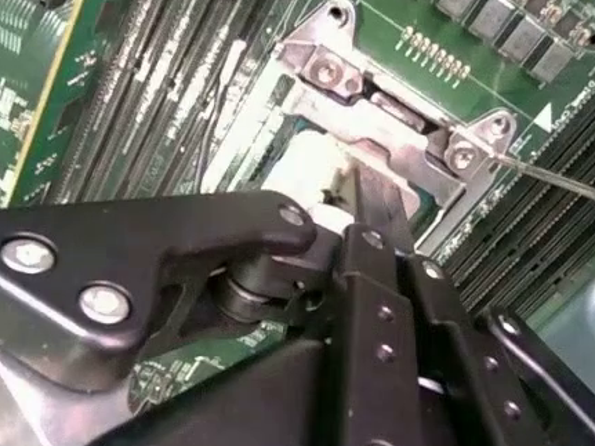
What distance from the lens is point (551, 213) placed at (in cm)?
16.6

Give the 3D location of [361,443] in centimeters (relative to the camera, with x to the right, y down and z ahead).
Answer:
(0.7, 2.6, 6.3)

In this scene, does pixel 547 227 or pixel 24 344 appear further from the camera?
pixel 547 227

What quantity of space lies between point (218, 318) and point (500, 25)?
0.329 ft

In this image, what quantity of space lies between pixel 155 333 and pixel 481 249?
0.384 feet

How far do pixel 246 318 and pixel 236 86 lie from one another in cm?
7.4

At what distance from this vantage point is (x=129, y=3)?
0.477 ft

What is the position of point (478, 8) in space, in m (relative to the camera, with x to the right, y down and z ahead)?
(0.045, -0.054, 0.137)

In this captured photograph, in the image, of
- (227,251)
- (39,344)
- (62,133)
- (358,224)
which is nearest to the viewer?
(39,344)

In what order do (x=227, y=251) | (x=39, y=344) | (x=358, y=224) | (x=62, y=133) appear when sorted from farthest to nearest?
(x=62, y=133)
(x=358, y=224)
(x=227, y=251)
(x=39, y=344)

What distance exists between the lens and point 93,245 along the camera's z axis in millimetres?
79

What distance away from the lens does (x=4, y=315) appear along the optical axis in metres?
0.068

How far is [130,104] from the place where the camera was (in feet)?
0.522

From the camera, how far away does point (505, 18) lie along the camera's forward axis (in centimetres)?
13.7

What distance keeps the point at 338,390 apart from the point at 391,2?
109mm

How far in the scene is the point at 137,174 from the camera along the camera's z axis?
0.558 ft

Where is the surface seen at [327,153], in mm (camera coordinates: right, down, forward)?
(9, -20, 157)

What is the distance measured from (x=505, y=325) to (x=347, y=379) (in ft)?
0.187

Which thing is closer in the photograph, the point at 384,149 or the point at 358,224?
the point at 358,224

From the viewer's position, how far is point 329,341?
0.088 m

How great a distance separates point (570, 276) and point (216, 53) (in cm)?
13.4

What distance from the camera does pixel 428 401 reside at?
0.088 metres

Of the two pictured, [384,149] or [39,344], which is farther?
[384,149]
